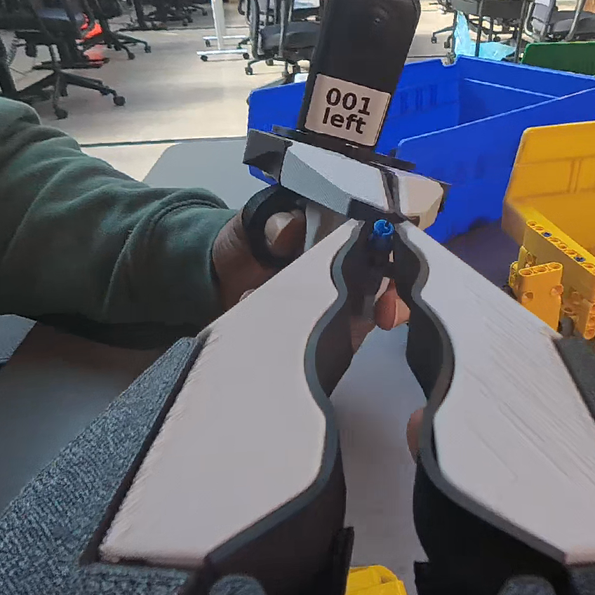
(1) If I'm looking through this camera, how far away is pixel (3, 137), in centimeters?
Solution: Seen from the camera, pixel (3, 137) lies at a depth of 38.3 cm.
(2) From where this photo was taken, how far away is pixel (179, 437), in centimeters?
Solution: The camera is separated from pixel (179, 437) by 8.1 cm.
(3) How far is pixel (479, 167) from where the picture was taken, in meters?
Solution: Pixel (479, 167) appears at a camera distance of 0.433 m.
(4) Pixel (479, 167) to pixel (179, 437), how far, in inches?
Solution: The estimated distance from pixel (179, 437) to pixel (479, 167) is 16.1 in.
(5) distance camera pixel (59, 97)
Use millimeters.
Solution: The distance between the lens and pixel (59, 97) is 3885 mm.
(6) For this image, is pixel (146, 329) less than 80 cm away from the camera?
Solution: Yes
